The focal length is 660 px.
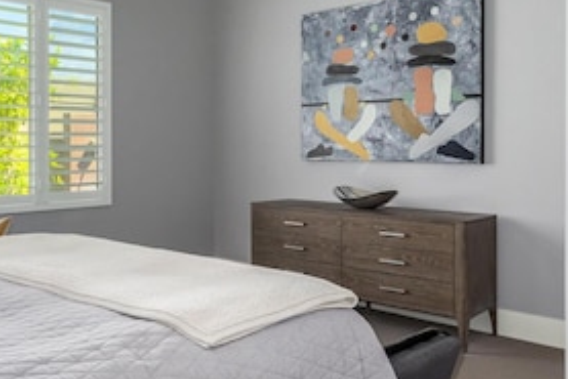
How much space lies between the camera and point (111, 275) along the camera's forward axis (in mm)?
1892

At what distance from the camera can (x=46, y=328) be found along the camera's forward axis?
1458 millimetres

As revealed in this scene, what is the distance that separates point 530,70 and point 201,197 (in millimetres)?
2597

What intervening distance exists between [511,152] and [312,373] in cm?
265

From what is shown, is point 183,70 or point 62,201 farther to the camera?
point 183,70

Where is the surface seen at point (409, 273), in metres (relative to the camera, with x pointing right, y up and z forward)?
(0.66, -0.44, 3.68)

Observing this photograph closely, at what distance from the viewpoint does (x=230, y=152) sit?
5.21 metres

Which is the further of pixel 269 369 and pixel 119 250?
pixel 119 250

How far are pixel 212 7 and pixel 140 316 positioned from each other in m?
4.13

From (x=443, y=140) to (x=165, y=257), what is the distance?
7.62 ft

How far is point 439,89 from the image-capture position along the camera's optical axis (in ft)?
13.1

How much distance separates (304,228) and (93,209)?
1.45m

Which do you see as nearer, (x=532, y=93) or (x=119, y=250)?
(x=119, y=250)

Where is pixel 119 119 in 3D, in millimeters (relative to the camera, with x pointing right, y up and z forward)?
(-1169, 497, 4567)

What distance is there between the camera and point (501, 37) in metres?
3.83

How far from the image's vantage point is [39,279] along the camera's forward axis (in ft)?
6.09

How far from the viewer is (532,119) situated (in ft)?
12.3

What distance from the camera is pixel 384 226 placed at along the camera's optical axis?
3.77 meters

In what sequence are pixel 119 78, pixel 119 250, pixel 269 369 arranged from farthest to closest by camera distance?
pixel 119 78
pixel 119 250
pixel 269 369

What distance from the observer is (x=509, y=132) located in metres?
3.84

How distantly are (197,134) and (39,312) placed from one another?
3637mm

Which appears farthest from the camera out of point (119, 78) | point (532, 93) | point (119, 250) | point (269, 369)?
point (119, 78)

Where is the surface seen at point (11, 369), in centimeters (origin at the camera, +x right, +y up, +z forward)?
(-49, -32, 118)
